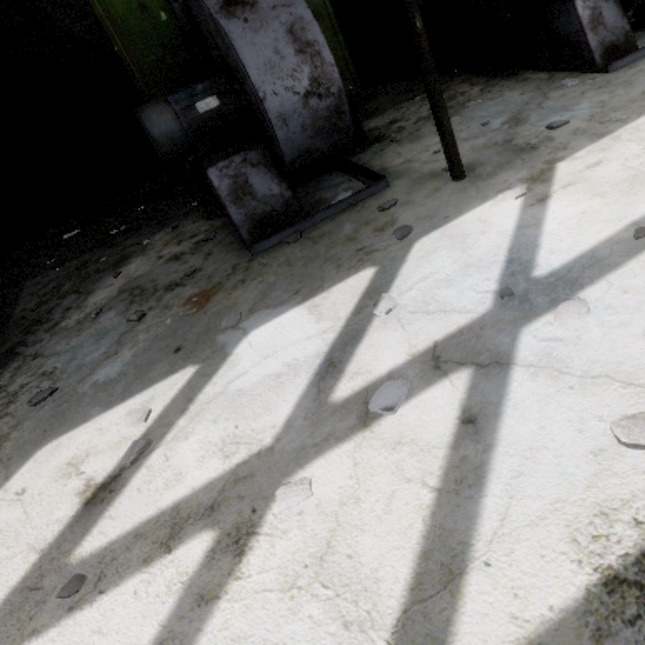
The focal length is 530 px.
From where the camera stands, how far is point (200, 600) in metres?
2.17

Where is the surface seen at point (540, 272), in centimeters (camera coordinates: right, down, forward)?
(122, -28, 282)

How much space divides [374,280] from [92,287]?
10.6 ft

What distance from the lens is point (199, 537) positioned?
7.91ft

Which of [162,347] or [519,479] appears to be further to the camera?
[162,347]

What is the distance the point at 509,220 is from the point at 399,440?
1830 millimetres

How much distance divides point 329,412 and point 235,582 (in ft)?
2.66

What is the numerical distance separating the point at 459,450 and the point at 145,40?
4583mm

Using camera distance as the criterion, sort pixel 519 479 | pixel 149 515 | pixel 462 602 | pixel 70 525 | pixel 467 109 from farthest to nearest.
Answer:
pixel 467 109 > pixel 70 525 > pixel 149 515 > pixel 519 479 > pixel 462 602

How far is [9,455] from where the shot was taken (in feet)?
11.7

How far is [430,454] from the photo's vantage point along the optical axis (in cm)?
220

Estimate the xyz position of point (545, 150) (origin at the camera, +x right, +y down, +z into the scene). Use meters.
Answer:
(1.82, -1.40, 4.01)

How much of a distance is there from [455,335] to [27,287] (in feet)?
17.4

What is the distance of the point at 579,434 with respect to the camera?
1.97 metres

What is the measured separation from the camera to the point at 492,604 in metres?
1.67

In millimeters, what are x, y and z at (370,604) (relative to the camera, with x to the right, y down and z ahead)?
(175, 913, 1852)

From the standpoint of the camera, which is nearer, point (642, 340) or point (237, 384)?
point (642, 340)

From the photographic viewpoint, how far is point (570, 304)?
2475 mm

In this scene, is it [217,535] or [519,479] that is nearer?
[519,479]

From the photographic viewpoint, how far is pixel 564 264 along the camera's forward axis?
2789 millimetres

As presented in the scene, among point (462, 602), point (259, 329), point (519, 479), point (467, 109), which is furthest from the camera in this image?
point (467, 109)

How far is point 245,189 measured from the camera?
15.1ft

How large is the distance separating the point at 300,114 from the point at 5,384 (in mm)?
3008
